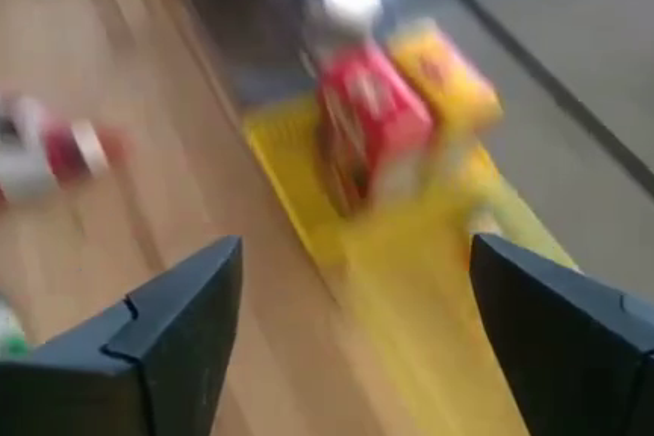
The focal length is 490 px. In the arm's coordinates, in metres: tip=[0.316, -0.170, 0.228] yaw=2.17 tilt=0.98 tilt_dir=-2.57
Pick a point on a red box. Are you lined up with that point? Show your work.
Red box: pixel (376, 118)
Where the gripper would land, going straight down: (320, 429)
Error right in the picture ≈ 0.025 m
Error up in the picture ≈ 0.141 m
Picture right, in the arm's axes = (cos(yaw), sin(yaw)) = (cos(2.17), sin(2.17)) = (-0.564, 0.826)
Picture up, in the arm's axes = (-sin(yaw), cos(yaw)) = (-0.826, -0.564)
Move = error right × picture right + error up × picture up = 0.025 × (-0.564, 0.826) + 0.141 × (-0.826, -0.564) = (-0.131, -0.059) m
Goal = tip + move = (0.316, -0.170) + (-0.131, -0.059) = (0.185, -0.229) m
Distance to move = √((-0.131)² + (-0.059)²) = 0.144 m
Lined up (within 0.02 m)? 0.144 ≥ 0.02, so no
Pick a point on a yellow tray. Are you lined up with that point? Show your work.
Yellow tray: pixel (389, 255)
Where the gripper would land, going straight down: (320, 429)
Error right in the picture ≈ 0.050 m
Error up in the picture ≈ 0.115 m
Picture right, in the arm's axes = (cos(yaw), sin(yaw)) = (cos(2.17), sin(2.17)) = (-0.564, 0.826)
Picture up, in the arm's axes = (-sin(yaw), cos(yaw)) = (-0.826, -0.564)
Move = error right × picture right + error up × picture up = 0.050 × (-0.564, 0.826) + 0.115 × (-0.826, -0.564) = (-0.123, -0.024) m
Goal = tip + move = (0.316, -0.170) + (-0.123, -0.024) = (0.193, -0.194) m
Distance to move = √((-0.123)² + (-0.024)²) = 0.125 m
Lined up (within 0.02 m)? 0.125 ≥ 0.02, so no
